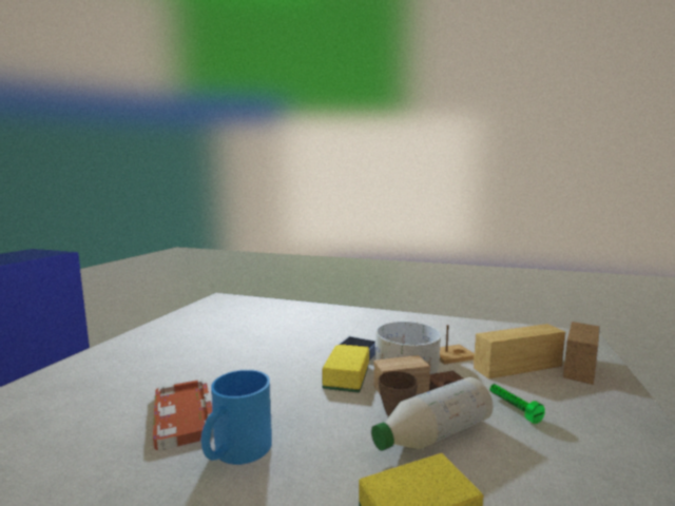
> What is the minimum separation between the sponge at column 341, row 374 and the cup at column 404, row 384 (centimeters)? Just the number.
4.8
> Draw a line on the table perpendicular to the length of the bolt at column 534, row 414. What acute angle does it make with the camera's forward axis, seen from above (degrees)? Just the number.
64
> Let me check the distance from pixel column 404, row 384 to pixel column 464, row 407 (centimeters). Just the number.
10.5
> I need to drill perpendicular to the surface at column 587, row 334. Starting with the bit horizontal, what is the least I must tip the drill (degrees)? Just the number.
90
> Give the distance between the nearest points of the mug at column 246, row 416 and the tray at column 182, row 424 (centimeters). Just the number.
1.2
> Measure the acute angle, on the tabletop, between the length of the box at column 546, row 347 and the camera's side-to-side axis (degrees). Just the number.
17
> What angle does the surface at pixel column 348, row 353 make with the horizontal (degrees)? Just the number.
0
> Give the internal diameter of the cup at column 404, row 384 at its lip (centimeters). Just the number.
5.4
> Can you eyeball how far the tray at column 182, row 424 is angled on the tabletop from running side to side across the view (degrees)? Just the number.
67
